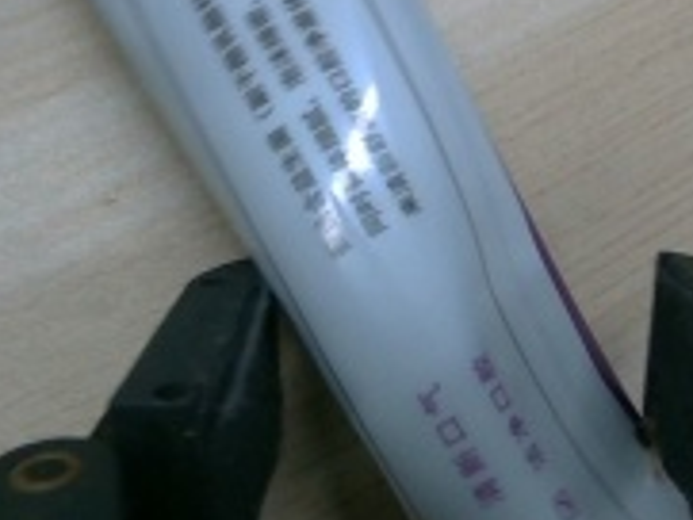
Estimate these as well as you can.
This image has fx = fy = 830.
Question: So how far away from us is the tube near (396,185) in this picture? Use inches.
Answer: The tube near (396,185) sits about 3.7 inches away.

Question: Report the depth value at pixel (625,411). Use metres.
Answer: Around 0.090 metres.

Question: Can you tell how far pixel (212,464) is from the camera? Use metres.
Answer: Roughly 0.067 metres.

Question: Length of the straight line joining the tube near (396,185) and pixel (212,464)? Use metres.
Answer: Close to 0.040 metres.

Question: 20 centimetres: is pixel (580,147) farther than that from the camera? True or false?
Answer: False

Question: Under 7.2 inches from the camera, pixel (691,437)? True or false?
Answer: True

